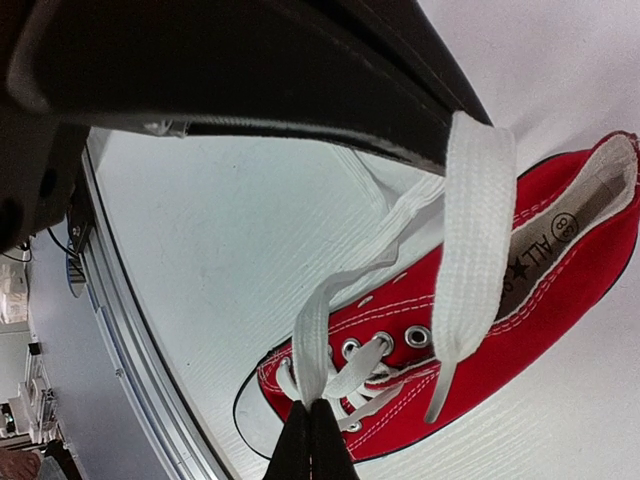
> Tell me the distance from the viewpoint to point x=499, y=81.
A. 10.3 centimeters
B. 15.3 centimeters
B
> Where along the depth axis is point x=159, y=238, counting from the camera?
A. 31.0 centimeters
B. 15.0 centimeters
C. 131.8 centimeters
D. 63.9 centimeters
A
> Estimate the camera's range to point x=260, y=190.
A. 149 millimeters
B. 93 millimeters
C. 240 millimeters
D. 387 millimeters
C
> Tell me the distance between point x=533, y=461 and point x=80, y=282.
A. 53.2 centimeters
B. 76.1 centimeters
A
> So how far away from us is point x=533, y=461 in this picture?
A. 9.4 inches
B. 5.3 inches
B
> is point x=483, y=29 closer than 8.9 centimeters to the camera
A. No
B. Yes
A
